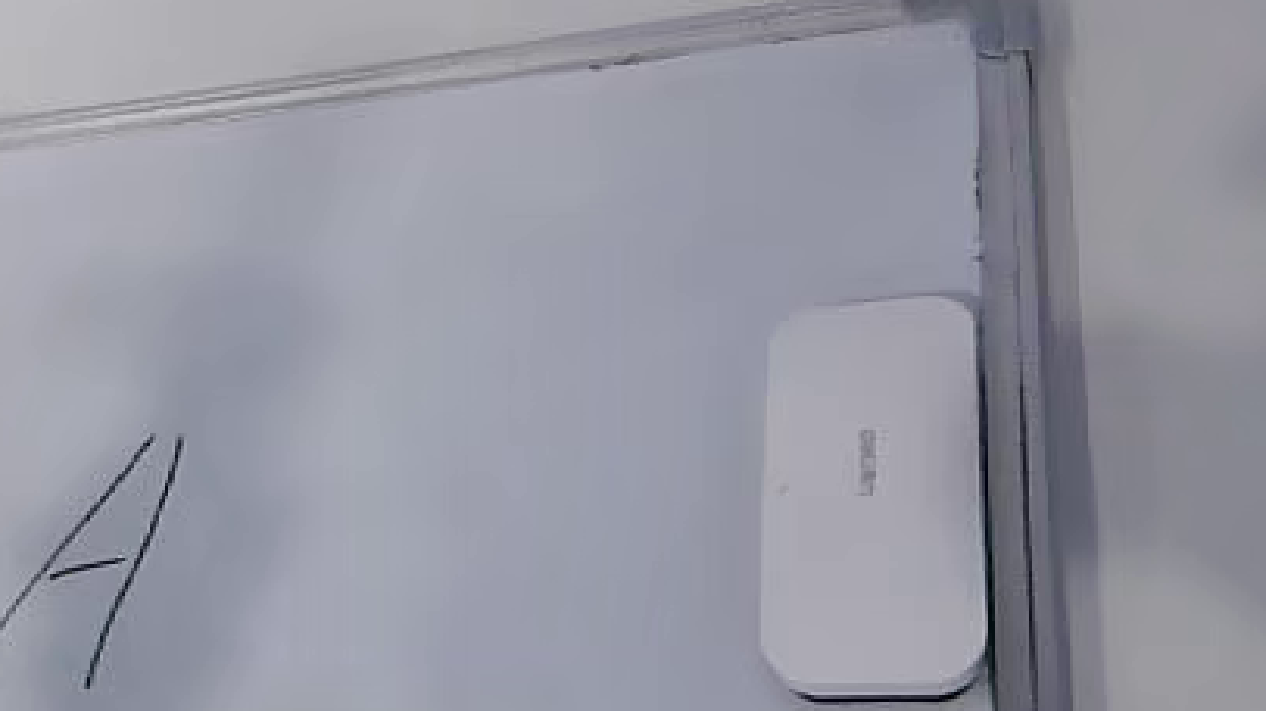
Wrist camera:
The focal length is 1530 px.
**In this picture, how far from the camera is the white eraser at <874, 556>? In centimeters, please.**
45.4 centimeters.

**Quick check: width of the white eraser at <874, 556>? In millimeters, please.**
63 millimeters.

